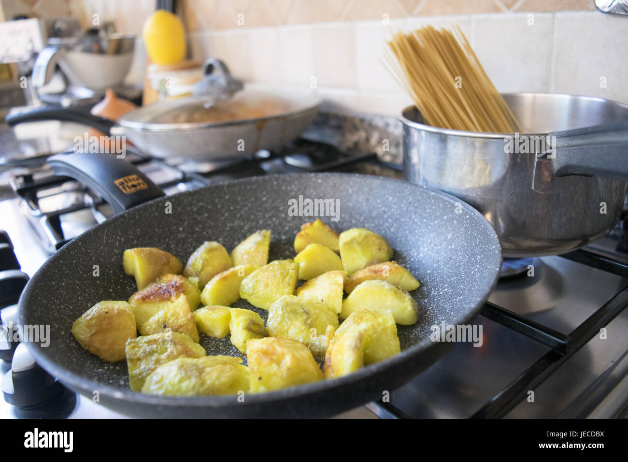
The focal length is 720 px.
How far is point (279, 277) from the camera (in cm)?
49.0
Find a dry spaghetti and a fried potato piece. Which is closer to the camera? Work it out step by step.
Dry spaghetti: at (448, 81), depth ≈ 50.7 cm
Fried potato piece: at (198, 377), depth ≈ 38.7 cm
Comparison: 38.7 < 50.7
Closer: fried potato piece
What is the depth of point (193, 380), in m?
0.386
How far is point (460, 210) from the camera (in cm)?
47.8
